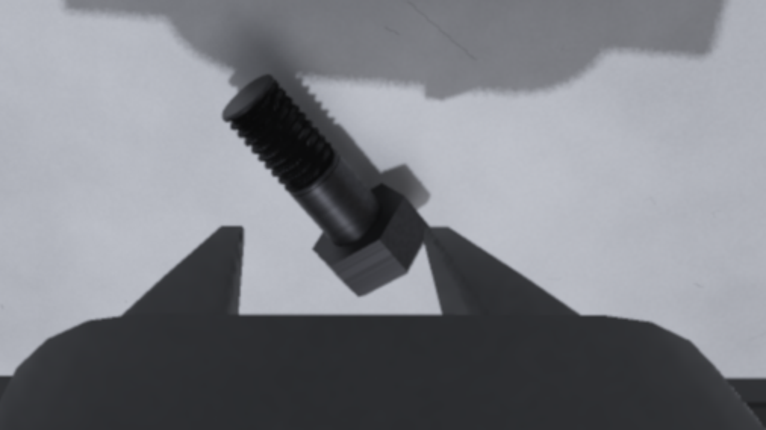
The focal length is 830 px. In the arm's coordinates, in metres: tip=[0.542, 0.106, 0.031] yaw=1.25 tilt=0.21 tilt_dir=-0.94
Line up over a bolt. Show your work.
Bolt: pixel (329, 190)
Where the gripper would land: (348, 116)
Error right in the picture ≈ -0.003 m
Error up in the picture ≈ -0.009 m
Picture right, in the arm's axes = (cos(yaw), sin(yaw)) = (cos(1.25), sin(1.25)) = (0.315, 0.949)
Picture up, in the arm's axes = (-sin(yaw), cos(yaw)) = (-0.949, 0.315)
Move = error right × picture right + error up × picture up = -0.003 × (0.315, 0.949) + (-0.009) × (-0.949, 0.315) = (0.008, -0.006) m
New position = tip + move = (0.542, 0.106) + (0.008, -0.006) = (0.550, 0.100) m
Length of the move = √(0.008² + (-0.006)²) = 0.010 m
Lined up before moving (within 0.02 m)? 0.010 < 0.02, so yes
